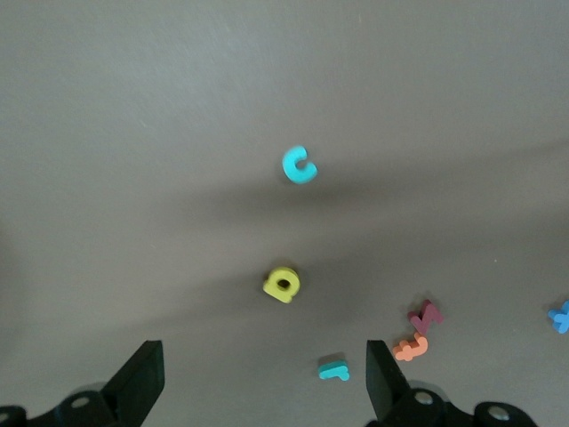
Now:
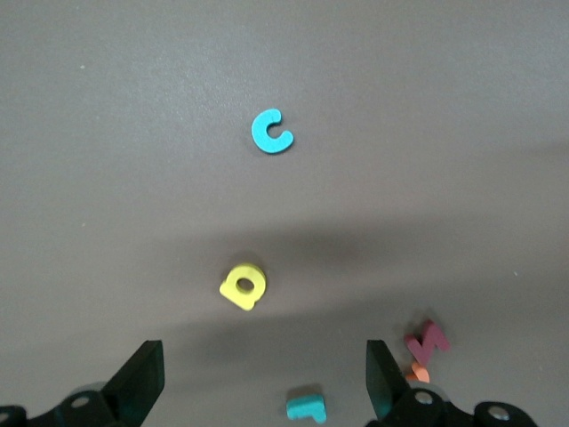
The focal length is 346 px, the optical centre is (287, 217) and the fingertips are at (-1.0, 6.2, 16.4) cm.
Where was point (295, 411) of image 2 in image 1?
[325, 373]
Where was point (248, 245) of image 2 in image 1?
[283, 252]
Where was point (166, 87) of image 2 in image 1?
[210, 133]
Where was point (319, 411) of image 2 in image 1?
[344, 372]
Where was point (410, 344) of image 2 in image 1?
[412, 319]
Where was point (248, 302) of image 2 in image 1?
[286, 297]
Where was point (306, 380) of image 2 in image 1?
[332, 350]
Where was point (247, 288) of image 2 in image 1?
[285, 286]
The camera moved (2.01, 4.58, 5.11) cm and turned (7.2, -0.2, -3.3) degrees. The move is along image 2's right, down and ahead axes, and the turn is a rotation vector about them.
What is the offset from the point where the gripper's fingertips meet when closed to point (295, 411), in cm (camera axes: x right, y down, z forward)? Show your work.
Match in image 1: (325, 373)
Lens distortion: small
Corrected for the turn = (325, 373) rotated by (-7.2, 0.2, 3.3) degrees = (318, 431)
Disparity in x = 318 − 295 = 23 px
Pixels from centre = 318 − 287 = 31 px
Depth = (focal length × move right − pixels from centre × move ahead) ÷ disparity = (346 × 2.01 − 31 × 5.11) ÷ 23 = (695.46 − 158.41) ÷ 23 = 537.05 ÷ 23 = 23.3 cm
Right of the camera = (x − centre x) × depth ÷ focal length = (295 − 287) × 23.3 ÷ 346 = 0.5 cm
Down from the camera = (y − centre y) × depth ÷ focal length = (411 − 217) × 23.3 ÷ 346 = 13.1 cm
Offset = (right, down, depth) − fingertips = (0.5, 13.1, 23.3) − (-1.0, 6.2, 16.4) = (1.5, 6.9, 6.9) cm
Between the fingers? no
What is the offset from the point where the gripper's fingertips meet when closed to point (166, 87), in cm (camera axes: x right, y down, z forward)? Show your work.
Match in image 1: (210, 133)
Lens distortion: small
Corrected for the turn = (210, 133) rotated by (-7.2, 0.2, 3.3) degrees = (217, 174)
Disparity in y = 174 − 87 = 87 px
Pixels from centre = 174 − 217 = -43 px
Depth = (focal length × move down − pixels from centre × move ahead) ÷ disparity = (346 × 4.58 − (-43) × 5.11) ÷ 87 = (1584.68 − (-219.73)) ÷ 87 = 1804.41 ÷ 87 = 20.7 cm
Right of the camera = (x − centre x) × depth ÷ focal length = (166 − 287) × 20.7 ÷ 346 = -7.2 cm
Down from the camera = (y − centre y) × depth ÷ focal length = (87 − 217) × 20.7 ÷ 346 = -7.8 cm
Offset = (right, down, depth) − fingertips = (-7.2, -7.8, 20.7) − (-1.0, 6.2, 16.4) = (-6.2, -14.0, 4.3) cm
Between the fingers? no
